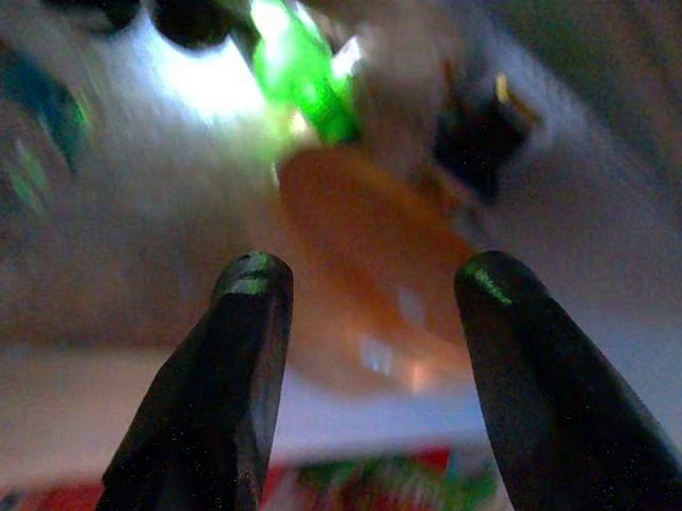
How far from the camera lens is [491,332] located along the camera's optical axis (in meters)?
0.083

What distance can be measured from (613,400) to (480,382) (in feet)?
0.105

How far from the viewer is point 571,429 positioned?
5.9cm

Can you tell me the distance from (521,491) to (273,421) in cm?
4.3

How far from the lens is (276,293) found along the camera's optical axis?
0.266 feet

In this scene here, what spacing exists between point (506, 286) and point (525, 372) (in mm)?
20

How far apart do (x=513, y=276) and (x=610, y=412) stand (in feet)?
0.112

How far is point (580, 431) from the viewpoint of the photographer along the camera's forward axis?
58 mm

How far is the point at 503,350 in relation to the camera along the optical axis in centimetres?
7.7

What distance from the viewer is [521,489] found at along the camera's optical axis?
0.070 metres

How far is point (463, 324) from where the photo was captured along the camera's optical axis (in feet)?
0.337

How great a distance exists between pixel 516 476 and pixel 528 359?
0.81 inches

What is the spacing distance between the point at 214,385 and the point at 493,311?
0.052m

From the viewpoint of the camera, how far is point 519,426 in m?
0.070

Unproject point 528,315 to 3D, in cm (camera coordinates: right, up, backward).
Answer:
(3.2, -1.1, -7.4)

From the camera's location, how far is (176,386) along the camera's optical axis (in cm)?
6.2

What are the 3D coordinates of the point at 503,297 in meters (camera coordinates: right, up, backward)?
(0.031, -0.008, -0.082)

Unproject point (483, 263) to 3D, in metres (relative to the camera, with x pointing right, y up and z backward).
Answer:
(0.032, -0.002, -0.098)
